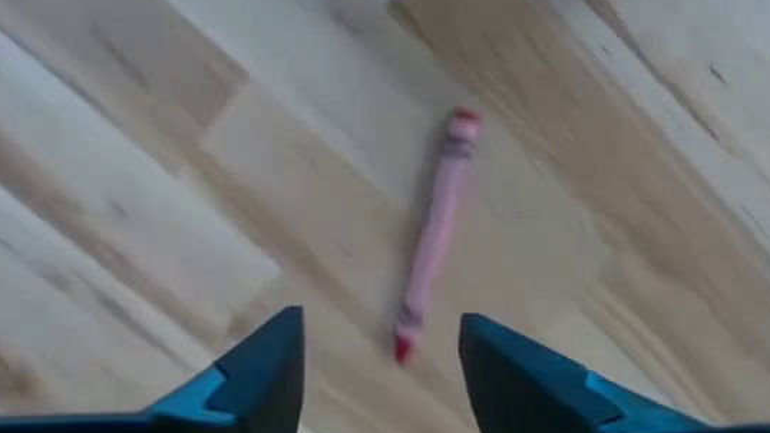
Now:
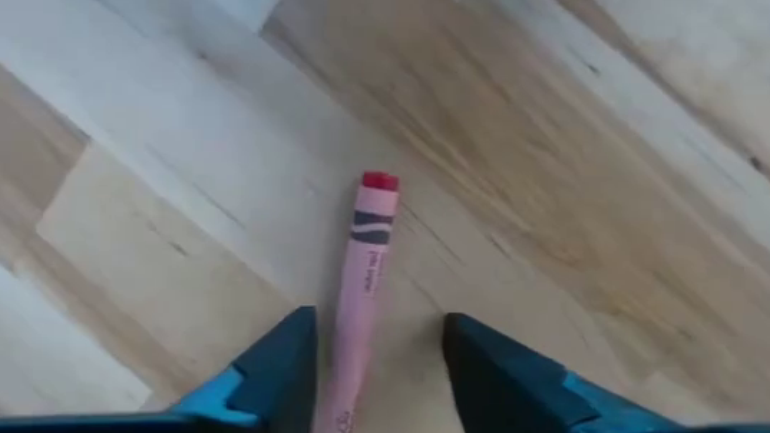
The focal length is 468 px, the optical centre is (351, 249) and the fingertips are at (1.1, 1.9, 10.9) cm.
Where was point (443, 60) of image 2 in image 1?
[508, 35]
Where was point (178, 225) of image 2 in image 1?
[311, 142]
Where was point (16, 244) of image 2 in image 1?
[181, 154]
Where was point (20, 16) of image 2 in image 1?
out of view
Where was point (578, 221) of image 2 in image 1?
[590, 152]
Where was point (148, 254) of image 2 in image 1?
[287, 165]
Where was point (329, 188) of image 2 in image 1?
[424, 121]
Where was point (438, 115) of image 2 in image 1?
[502, 72]
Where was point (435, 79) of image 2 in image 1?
[502, 48]
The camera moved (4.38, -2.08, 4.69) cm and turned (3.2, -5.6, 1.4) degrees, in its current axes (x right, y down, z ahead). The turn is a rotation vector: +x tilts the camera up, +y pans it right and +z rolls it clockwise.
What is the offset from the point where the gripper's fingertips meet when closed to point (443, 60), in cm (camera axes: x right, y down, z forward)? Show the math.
Match in image 1: (508, 35)
Lens distortion: small
With the camera's turn undone = (508, 35) rotated by (-3.2, 5.6, -1.4) degrees = (551, 54)
Disparity in x = 551 - 443 = 108 px
Pixels from centre = 551 - 351 = 200 px
Depth = (focal length · move right - pixels from centre · move ahead) / disparity = (468 · 4.38 - 200 · 4.69) / 108 = (2049.84 - 938) / 108 = 1111.84 / 108 = 10.3 cm
Right of the camera = (x - centre x) · depth / focal length = (443 - 351) · 10.3 / 468 = 2.0 cm
Down from the camera = (y - centre y) · depth / focal length = (60 - 249) · 10.3 / 468 = -4.2 cm
From the fingertips = (right, down, depth) - fingertips = (2.0, -4.2, 10.3) - (1.1, 1.9, 10.9) = (0.9, -6.1, -0.6) cm
Is that point where the fingertips would close? no
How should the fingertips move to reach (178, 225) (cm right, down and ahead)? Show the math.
Match in image 1: (311, 142)
Lens distortion: small
With the camera's turn undone = (311, 142) rotated by (-3.2, 5.6, -1.4) degrees = (355, 170)
Disparity in x = 355 - 178 = 177 px
Pixels from centre = 355 - 351 = 4 px
Depth = (focal length · move right - pixels from centre · move ahead) / disparity = (468 · 4.38 - 4 · 4.69) / 177 = (2049.84 - 18.76) / 177 = 2031.08 / 177 = 11.5 cm
Right of the camera = (x - centre x) · depth / focal length = (178 - 351) · 11.5 / 468 = -4.3 cm
Down from the camera = (y - centre y) · depth / focal length = (225 - 249) · 11.5 / 468 = -0.6 cm
From the fingertips = (right, down, depth) - fingertips = (-4.3, -0.6, 11.5) - (1.1, 1.9, 10.9) = (-5.4, -2.5, 0.6) cm
Is that point where the fingertips would close? no
